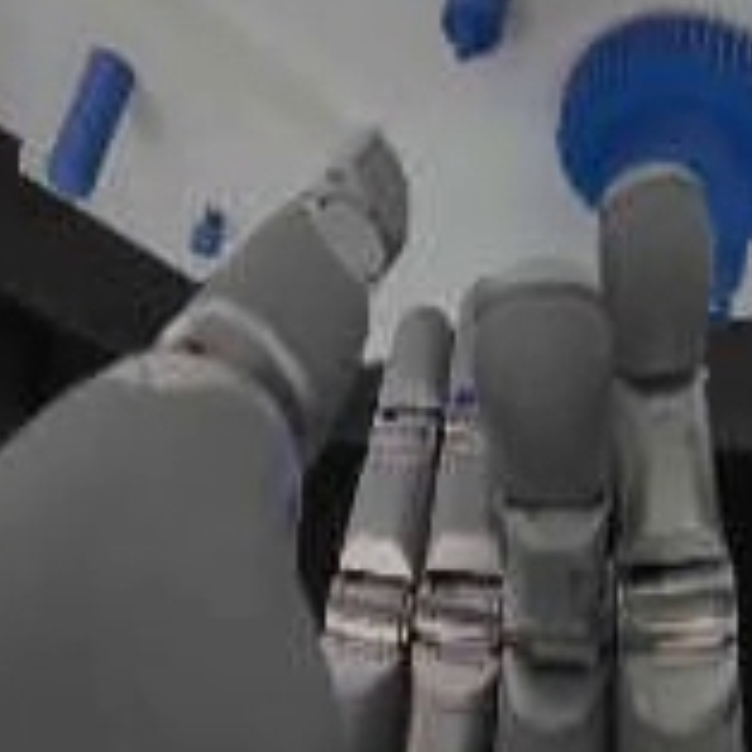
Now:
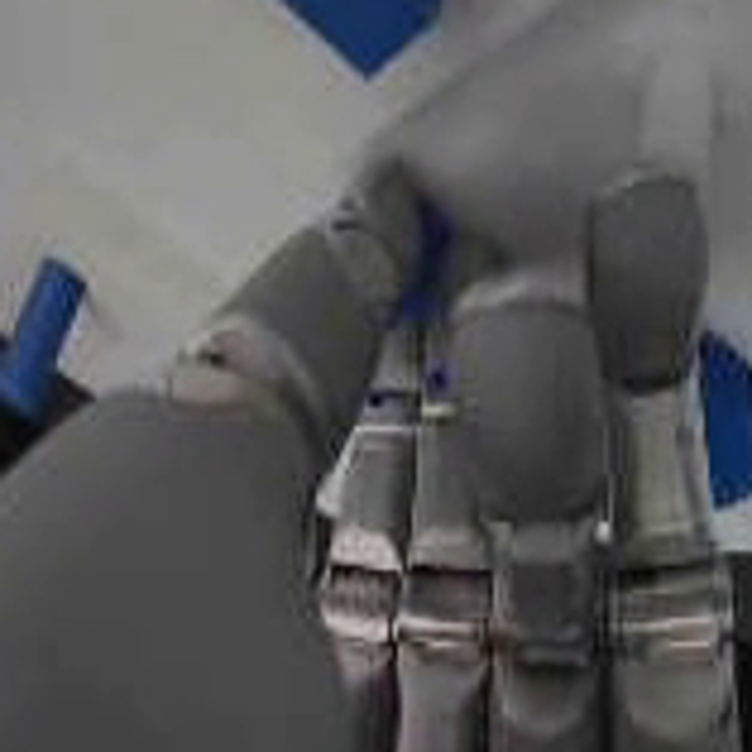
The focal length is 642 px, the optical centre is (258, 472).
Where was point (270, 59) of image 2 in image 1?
out of view
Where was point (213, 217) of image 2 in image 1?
out of view
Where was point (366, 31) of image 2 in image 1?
out of view
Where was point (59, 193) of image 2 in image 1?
out of view
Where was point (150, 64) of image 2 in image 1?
out of view
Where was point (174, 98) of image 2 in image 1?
out of view
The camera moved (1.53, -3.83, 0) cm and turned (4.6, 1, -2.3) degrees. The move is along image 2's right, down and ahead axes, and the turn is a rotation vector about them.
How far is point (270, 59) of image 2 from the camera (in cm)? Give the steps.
Same point in image 1: out of view, so can't triangulate
Depth by eye ≈ 9.8 cm
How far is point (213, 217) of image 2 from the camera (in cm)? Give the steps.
Same point in image 1: out of view, so can't triangulate
Depth by eye ≈ 15.3 cm
